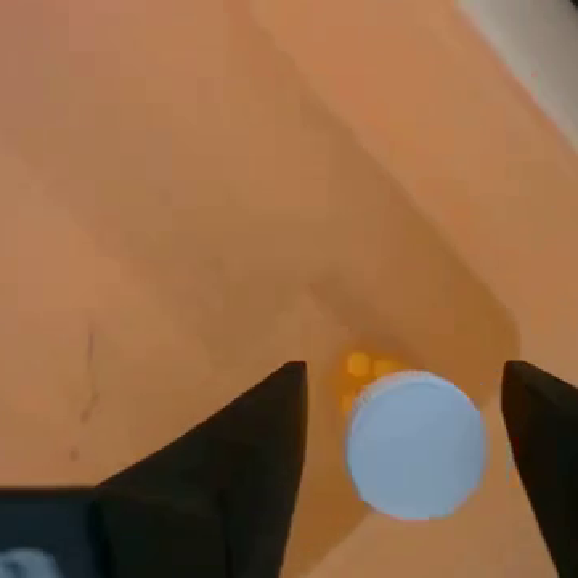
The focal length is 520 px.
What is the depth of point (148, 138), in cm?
14.3
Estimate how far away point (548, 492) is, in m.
0.086
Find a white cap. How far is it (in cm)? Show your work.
Pixel: (418, 434)
Opposite edges: (415, 371), (415, 519)
Size in pixels = 519 − 371 = 148 px
Physical size ≈ 2.6 cm
Distance from the camera = focal length × physical size ÷ size in pixels = 520 × 2.6 ÷ 148 = 9.1 cm
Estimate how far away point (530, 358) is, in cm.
15.6
